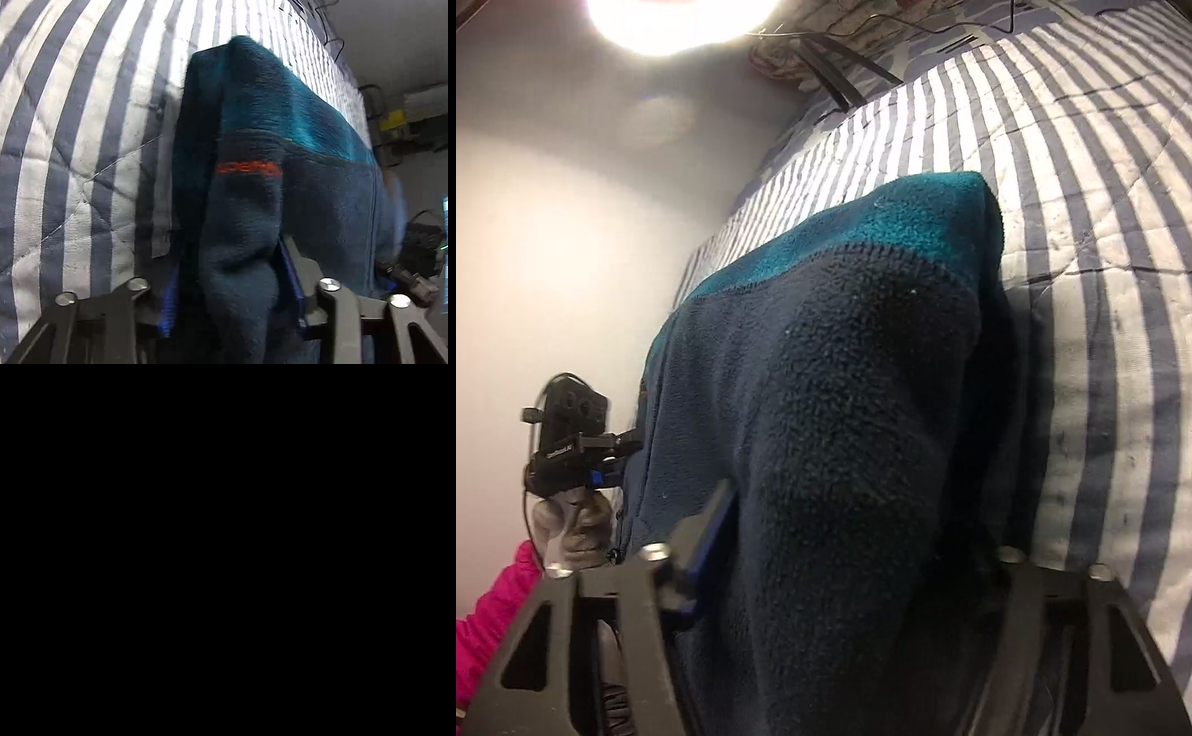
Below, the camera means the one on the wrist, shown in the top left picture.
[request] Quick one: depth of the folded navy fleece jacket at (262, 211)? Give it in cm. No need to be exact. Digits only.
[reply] 10
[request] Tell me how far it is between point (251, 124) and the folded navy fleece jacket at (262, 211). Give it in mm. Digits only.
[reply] 35
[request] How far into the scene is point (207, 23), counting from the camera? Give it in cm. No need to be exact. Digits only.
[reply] 18
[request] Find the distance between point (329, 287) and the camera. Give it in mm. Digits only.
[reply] 73
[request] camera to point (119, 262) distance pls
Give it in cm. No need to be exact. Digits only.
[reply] 10
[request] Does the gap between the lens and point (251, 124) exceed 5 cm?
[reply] Yes
